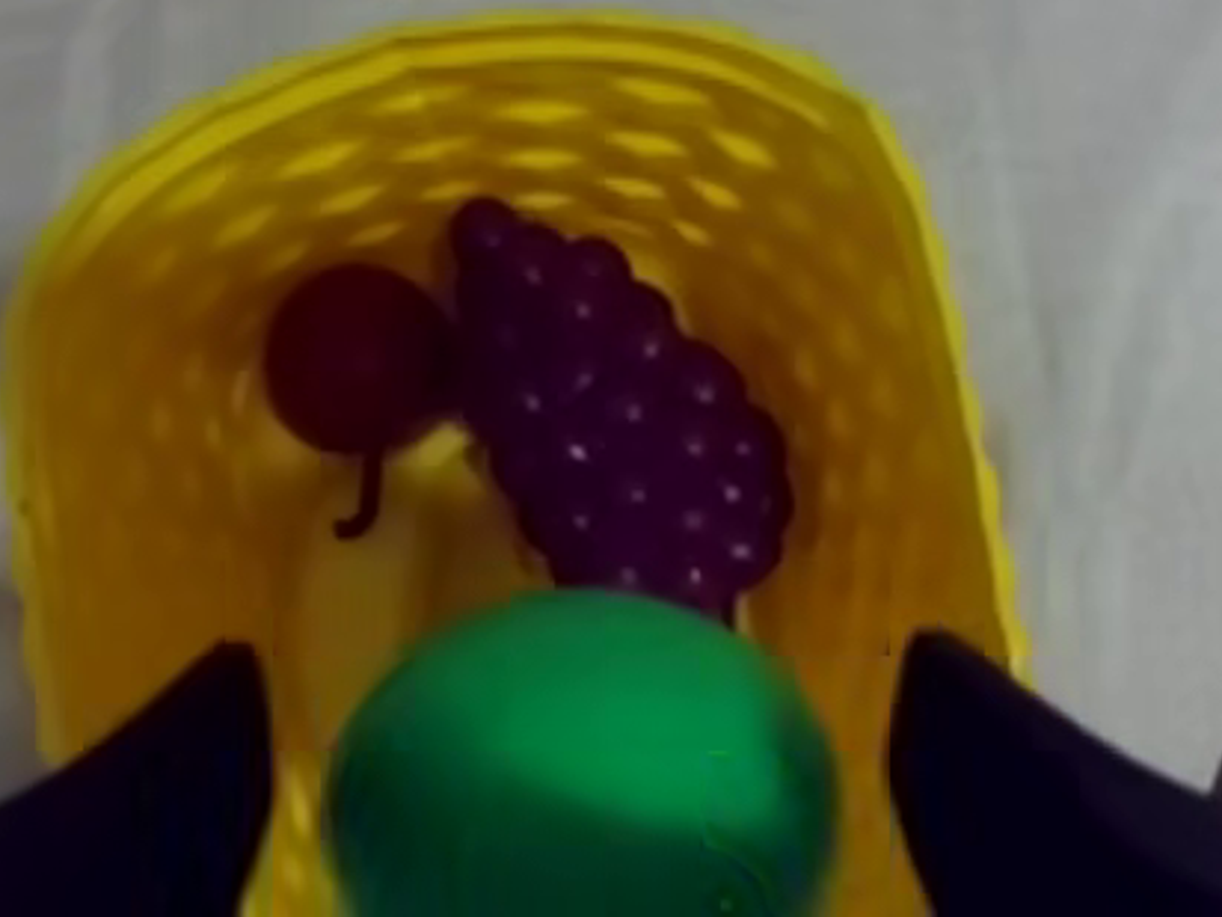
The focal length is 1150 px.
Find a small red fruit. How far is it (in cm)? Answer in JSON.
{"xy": [348, 360], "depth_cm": 30.4}
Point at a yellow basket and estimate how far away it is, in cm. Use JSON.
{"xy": [929, 396], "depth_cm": 22.8}
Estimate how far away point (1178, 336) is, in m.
0.338
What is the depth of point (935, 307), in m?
0.221
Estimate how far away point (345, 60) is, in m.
0.252
